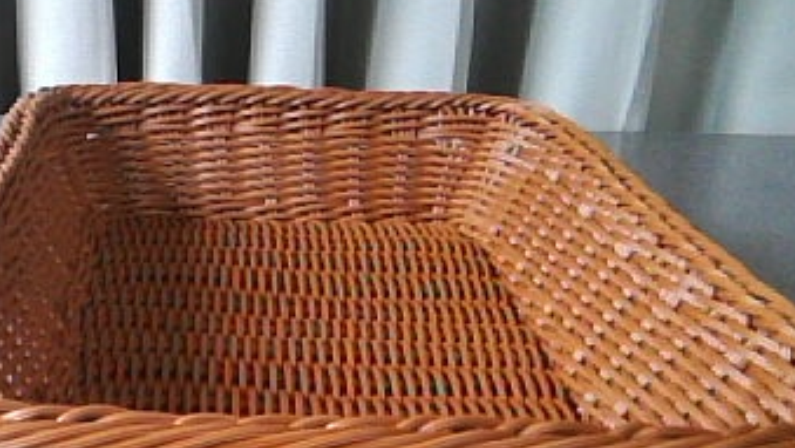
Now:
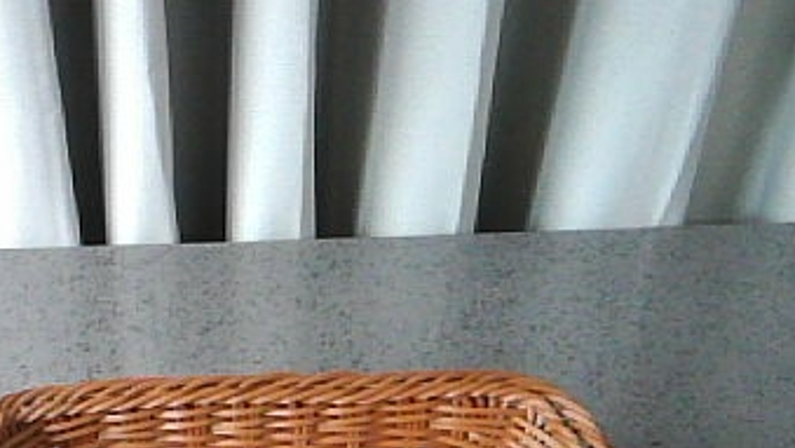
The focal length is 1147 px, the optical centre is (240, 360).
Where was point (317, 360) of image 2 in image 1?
hidden
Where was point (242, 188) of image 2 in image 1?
[261, 77]
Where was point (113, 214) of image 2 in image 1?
hidden
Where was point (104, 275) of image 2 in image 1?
hidden
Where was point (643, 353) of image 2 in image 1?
hidden
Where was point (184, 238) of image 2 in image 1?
hidden
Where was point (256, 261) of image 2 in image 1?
hidden
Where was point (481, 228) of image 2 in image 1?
hidden
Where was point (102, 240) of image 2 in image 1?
hidden
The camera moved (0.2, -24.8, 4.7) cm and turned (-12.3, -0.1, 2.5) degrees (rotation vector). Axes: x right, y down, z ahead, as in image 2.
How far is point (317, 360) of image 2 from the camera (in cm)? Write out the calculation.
In image 1: hidden, so can't triangulate
Depth by eye ≈ 57.8 cm
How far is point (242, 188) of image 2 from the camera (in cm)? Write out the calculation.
In image 1: (261, 77)
Lens distortion: small
With the camera's turn undone = (261, 77) rotated by (12.3, 0.1, -2.5) degrees = (246, -204)
Parallax in y = -204 - 188 = -392 px
Pixels from centre = -204 - 360 = -564 px
Depth = (focal length · move down - pixels from centre · move ahead) / parallax = (1147 · (-24.8) - (-564) · 4.7) / (-392) = (-28445.6 - (-2650.8)) / (-392) = -25794.8 / (-392) = 65.8 cm
